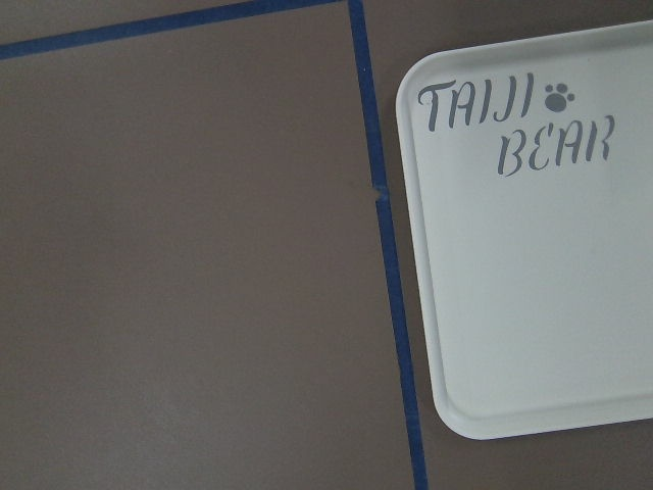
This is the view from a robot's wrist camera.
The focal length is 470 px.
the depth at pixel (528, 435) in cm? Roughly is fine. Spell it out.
thirty-four centimetres

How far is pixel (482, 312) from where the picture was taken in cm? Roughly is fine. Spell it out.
thirty-four centimetres

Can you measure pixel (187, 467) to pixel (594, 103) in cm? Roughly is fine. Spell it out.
thirty-nine centimetres

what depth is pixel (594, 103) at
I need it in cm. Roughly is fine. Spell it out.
thirty-two centimetres

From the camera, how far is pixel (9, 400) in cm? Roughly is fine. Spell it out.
thirty-six centimetres

